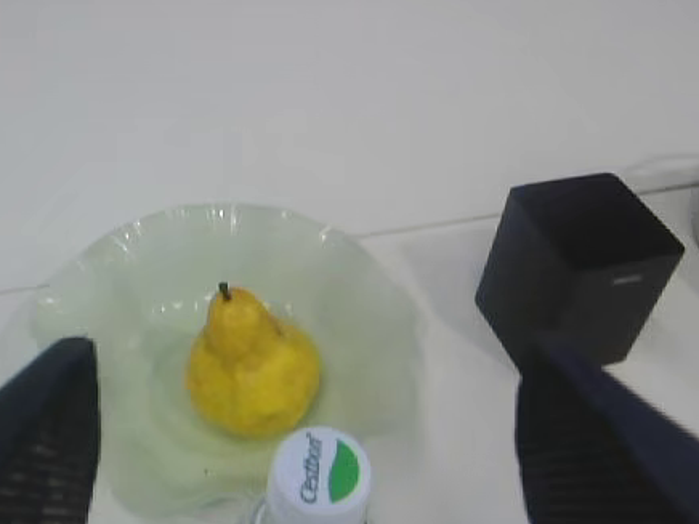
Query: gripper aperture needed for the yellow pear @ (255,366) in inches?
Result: Approx. 2.8 inches
